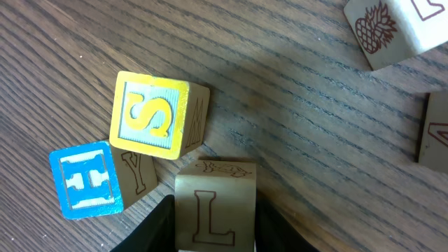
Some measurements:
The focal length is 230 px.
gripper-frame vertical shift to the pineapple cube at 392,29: up by 7 cm
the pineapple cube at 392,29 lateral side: right
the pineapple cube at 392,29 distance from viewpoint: 7 cm
